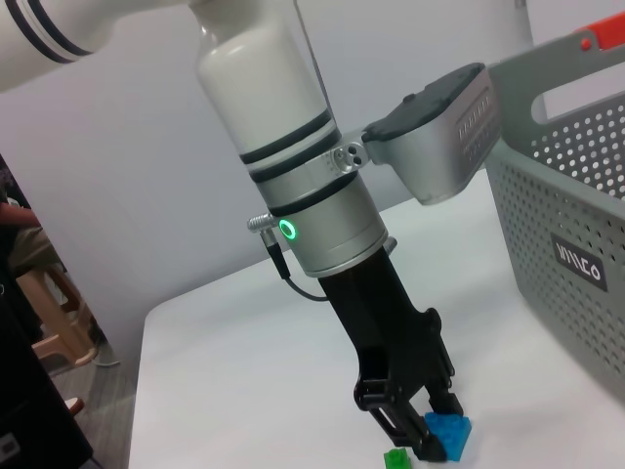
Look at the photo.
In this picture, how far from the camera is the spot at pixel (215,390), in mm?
Its depth is about 552 mm.

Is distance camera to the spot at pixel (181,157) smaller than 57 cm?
no

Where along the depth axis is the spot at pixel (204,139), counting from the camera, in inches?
It's 29.4 in away.

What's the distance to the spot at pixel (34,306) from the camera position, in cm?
Close to 196.2 cm.

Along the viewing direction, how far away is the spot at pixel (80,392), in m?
1.895 m.

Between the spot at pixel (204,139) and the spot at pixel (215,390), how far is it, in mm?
About 332 mm, straight-line.

